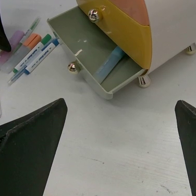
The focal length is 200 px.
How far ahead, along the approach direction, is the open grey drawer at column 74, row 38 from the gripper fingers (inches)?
9.6 inches
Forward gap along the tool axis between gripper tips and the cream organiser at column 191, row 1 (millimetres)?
160 millimetres
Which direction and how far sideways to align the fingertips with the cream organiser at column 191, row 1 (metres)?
right by 0.084 metres
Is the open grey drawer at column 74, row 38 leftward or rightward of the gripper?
left
